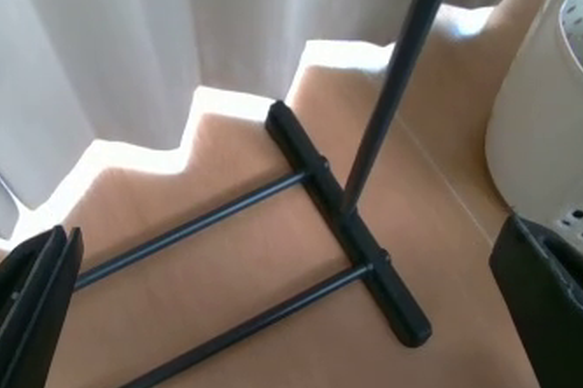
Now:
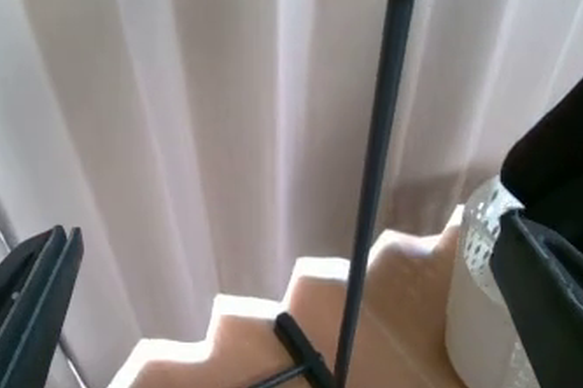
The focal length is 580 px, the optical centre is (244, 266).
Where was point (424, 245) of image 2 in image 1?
[472, 19]
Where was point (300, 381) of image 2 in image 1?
[297, 192]
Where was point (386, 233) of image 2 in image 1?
hidden
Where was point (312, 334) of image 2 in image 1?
[316, 133]
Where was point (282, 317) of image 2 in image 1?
[278, 110]
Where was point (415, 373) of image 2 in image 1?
[445, 186]
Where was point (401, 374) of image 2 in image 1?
[428, 188]
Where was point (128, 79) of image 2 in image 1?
out of view
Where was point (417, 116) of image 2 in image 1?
out of view
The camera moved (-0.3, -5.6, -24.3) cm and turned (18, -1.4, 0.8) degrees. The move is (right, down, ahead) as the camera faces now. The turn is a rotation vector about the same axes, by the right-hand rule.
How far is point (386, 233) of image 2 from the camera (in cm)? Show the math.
Same point in image 1: hidden, so can't triangulate
Depth ~ 125.9 cm
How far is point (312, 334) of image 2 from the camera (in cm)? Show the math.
Same point in image 1: (316, 133)
Lens distortion: small
Without the rotation = (316, 133) rotated by (-18, 1.4, -0.8) degrees = (328, 316)
Parallax in y = 316 - 334 = -18 px
Pixels from centre = 316 - 266 = 50 px
Depth = (focal length * move down - pixels from centre * move ahead) / parallax = (580 * (-5.6) - 50 * (-24.3)) / (-18) = (-3248 - (-1215)) / (-18) = -2033 / (-18) = 112.9 cm
